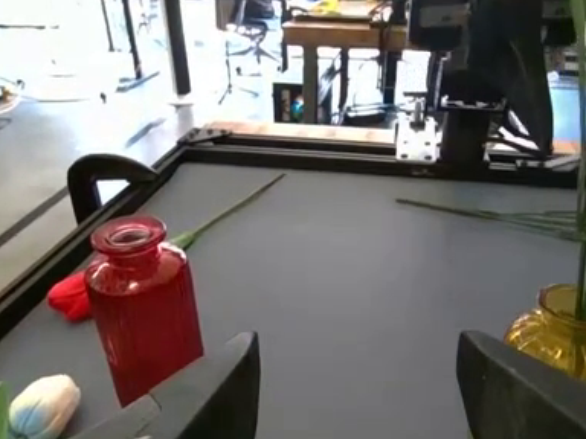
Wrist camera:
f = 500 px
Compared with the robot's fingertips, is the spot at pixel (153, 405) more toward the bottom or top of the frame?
Bottom
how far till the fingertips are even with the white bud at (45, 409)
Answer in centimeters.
13.8 cm
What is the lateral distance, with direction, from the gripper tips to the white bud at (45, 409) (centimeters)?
Left by 16.3 cm
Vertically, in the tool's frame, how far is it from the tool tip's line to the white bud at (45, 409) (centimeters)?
Down by 11.4 cm
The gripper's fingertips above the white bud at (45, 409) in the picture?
Yes
